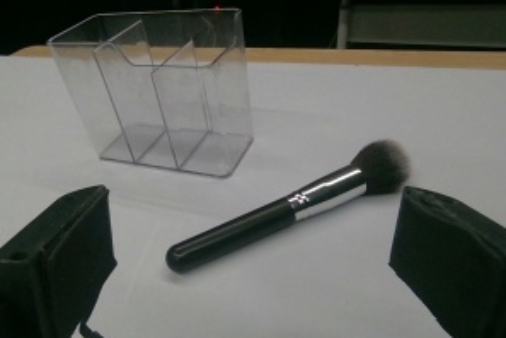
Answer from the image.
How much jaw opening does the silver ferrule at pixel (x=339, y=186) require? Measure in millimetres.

19

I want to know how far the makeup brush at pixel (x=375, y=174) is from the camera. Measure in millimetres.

229

